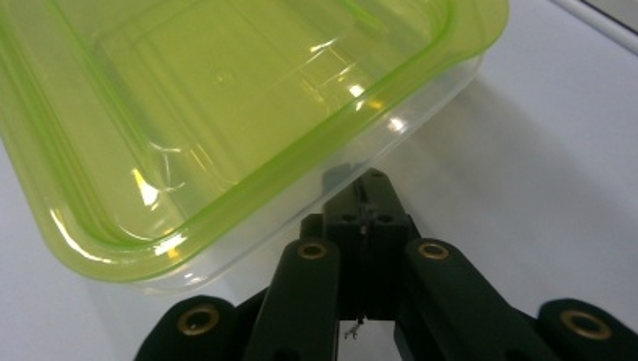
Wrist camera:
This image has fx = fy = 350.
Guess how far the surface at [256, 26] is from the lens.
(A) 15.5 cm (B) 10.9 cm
(A) 15.5 cm
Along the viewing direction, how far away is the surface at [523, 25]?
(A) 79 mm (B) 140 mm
(B) 140 mm
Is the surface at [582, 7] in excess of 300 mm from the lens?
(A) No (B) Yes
(A) No
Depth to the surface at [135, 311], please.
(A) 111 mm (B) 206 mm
(A) 111 mm
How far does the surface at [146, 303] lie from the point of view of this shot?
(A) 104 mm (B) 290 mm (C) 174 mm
(A) 104 mm
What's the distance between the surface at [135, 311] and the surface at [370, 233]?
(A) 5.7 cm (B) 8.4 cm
(B) 8.4 cm
